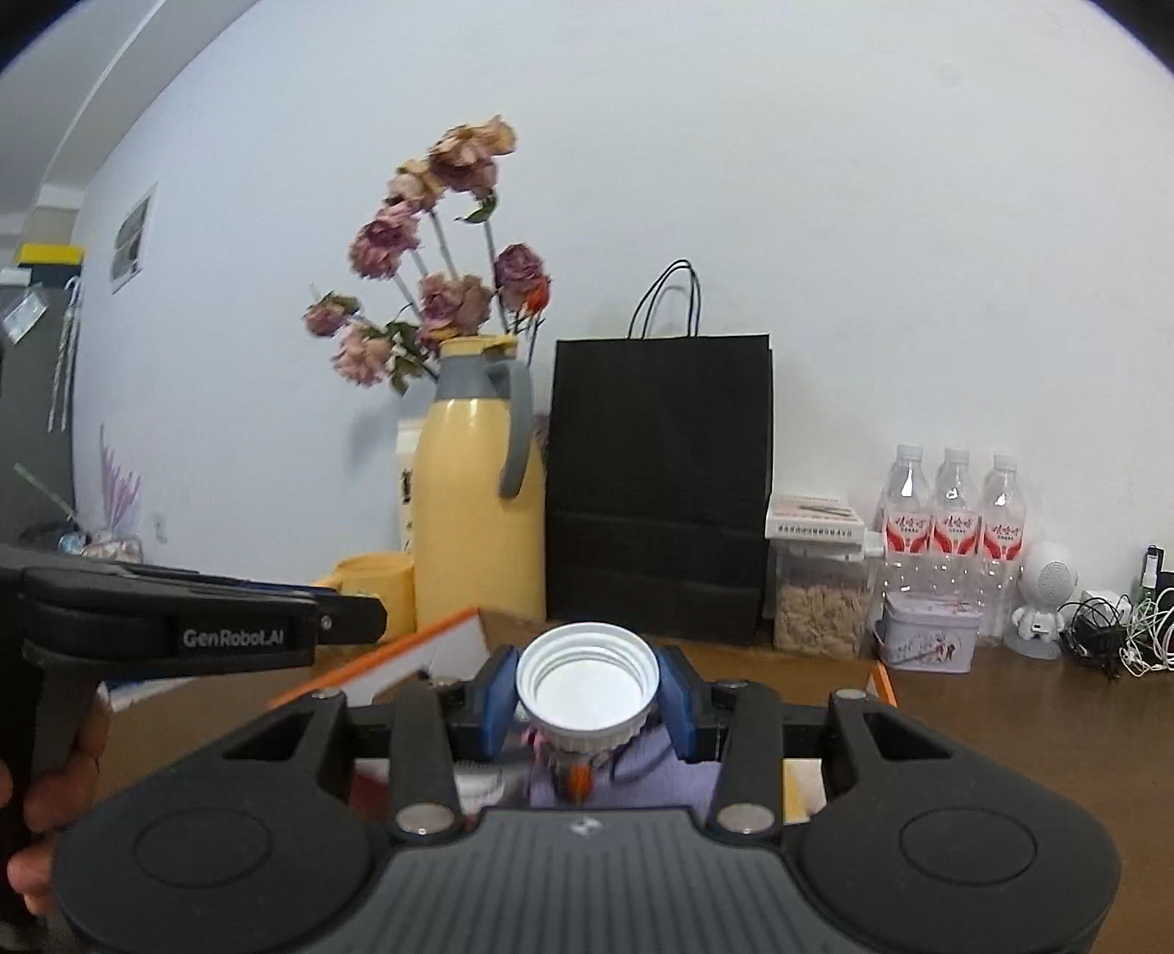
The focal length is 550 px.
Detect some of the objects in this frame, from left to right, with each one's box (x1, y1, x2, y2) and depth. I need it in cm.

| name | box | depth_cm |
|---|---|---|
| dried pink flower | [304, 291, 361, 338] | 64.6 |
| yellow mug | [318, 551, 416, 641] | 54.5 |
| dried pink flower | [333, 323, 392, 387] | 57.0 |
| dried pink flower | [349, 202, 420, 279] | 58.2 |
| dried pink flower | [389, 159, 445, 211] | 51.9 |
| yellow thermos jug | [412, 335, 545, 627] | 50.4 |
| dried pink flower | [418, 273, 492, 351] | 53.6 |
| dried pink flower | [428, 125, 497, 201] | 39.8 |
| dried pink flower | [495, 243, 547, 313] | 52.4 |
| black paper bag | [547, 335, 773, 643] | 58.2 |
| clear plastic food container | [773, 533, 883, 658] | 51.5 |
| clear plastic bottle | [874, 444, 931, 597] | 54.3 |
| small white box | [878, 593, 982, 674] | 47.3 |
| clear plastic bottle | [927, 448, 980, 600] | 51.8 |
| clear plastic bottle | [979, 454, 1027, 643] | 49.7 |

